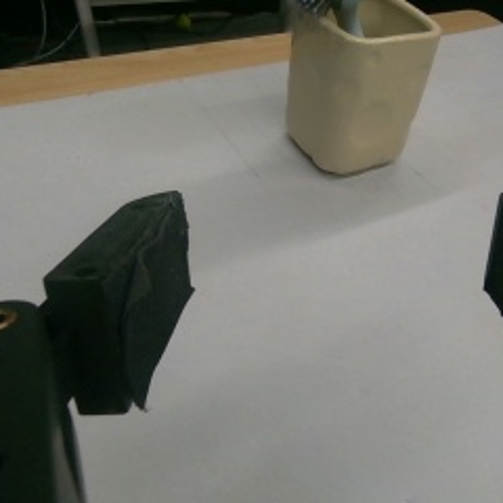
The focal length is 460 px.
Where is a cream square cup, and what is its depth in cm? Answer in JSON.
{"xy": [357, 76], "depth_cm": 28.6}
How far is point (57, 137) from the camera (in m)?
0.34
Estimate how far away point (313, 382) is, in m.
0.24
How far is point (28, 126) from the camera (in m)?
0.34
